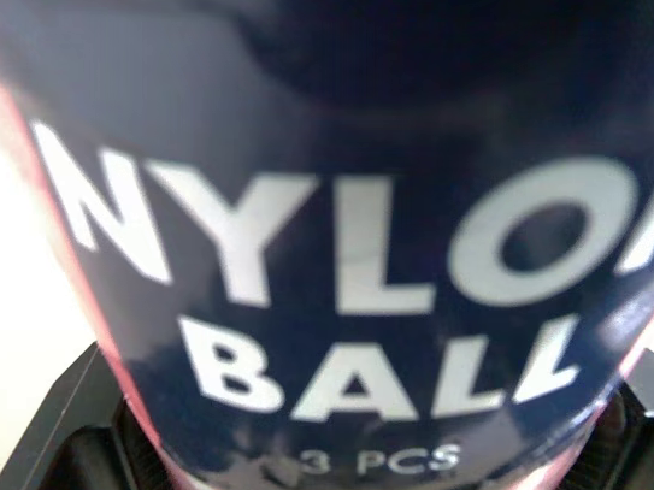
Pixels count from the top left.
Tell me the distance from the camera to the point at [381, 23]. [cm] 2.8
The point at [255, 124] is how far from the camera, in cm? 3.2
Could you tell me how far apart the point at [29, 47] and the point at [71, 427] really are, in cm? 4.6
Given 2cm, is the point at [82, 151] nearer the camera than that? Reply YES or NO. NO
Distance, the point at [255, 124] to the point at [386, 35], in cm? 1.0
